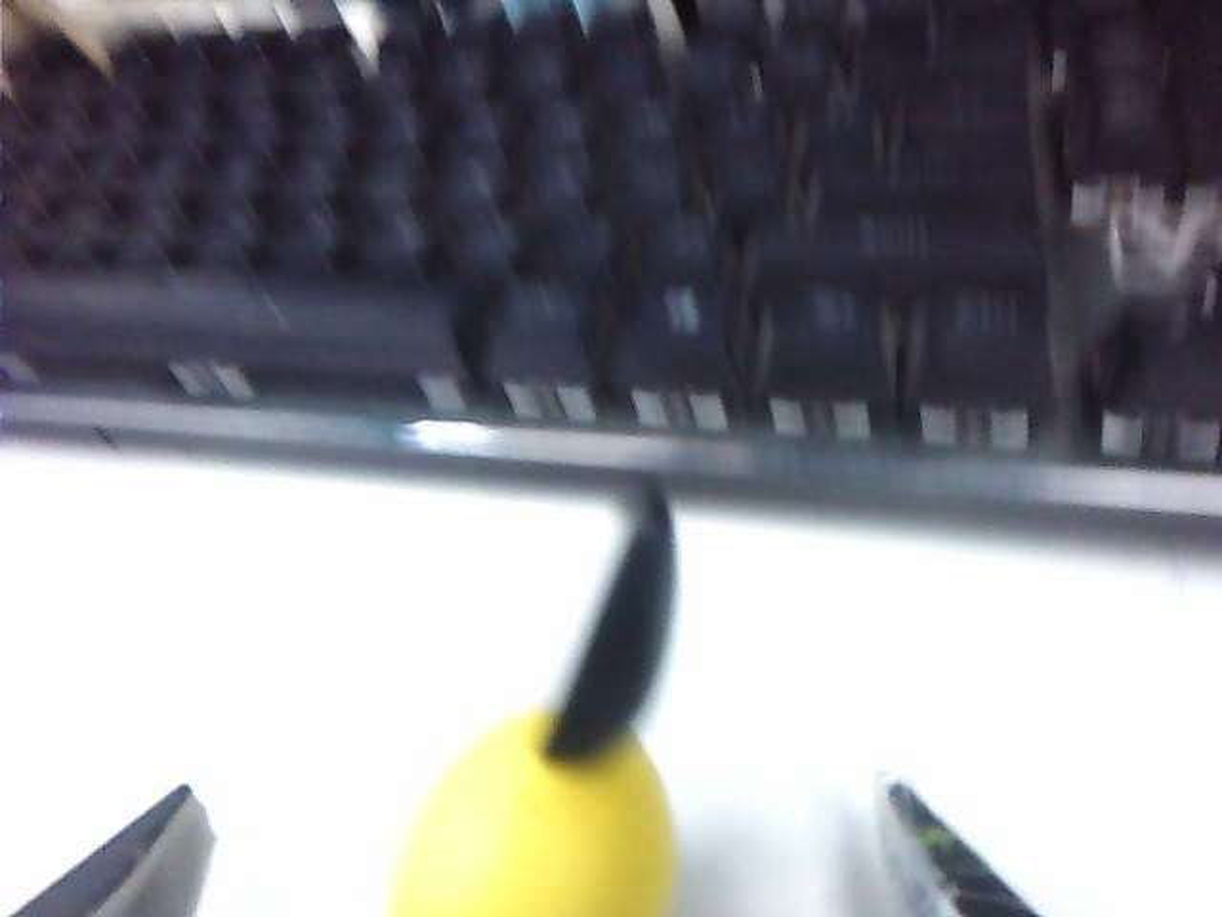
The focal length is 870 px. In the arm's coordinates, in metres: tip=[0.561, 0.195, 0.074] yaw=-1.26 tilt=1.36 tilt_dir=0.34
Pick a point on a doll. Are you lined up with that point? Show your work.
Doll: pixel (539, 822)
Spot straight below the gripper: (540, 793)
Gap right in the picture ≈ 0.003 m
Gap up in the picture ≈ -0.009 m
Picture right, in the arm's axes = (cos(yaw), sin(yaw)) = (cos(-1.26), sin(-1.26)) = (0.306, -0.952)
Picture up, in the arm's axes = (-sin(yaw), cos(yaw)) = (0.952, 0.306)
Move = gap right × picture right + gap up × picture up = 0.003 × (0.306, -0.952) + (-0.009) × (0.952, 0.306) = (-0.008, -0.006) m
New position = tip + move = (0.561, 0.195) + (-0.008, -0.006) = (0.553, 0.189) m
Distance to move = √((-0.008)² + (-0.006)²) = 0.010 m
Lined up (within 0.02 m)? 0.010 < 0.02, so yes
